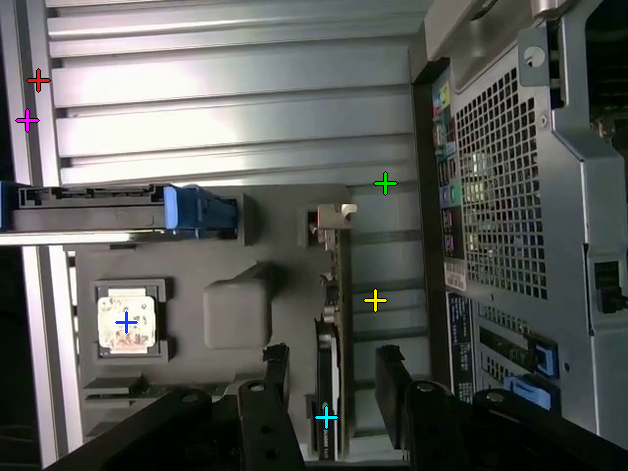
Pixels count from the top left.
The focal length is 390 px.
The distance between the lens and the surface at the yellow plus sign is 31 cm.
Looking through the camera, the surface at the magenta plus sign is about 31 cm away.
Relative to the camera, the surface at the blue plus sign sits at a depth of 29 cm.
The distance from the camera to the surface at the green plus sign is 31 cm.
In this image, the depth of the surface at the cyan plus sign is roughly 24 cm.
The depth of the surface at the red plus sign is 31 cm.
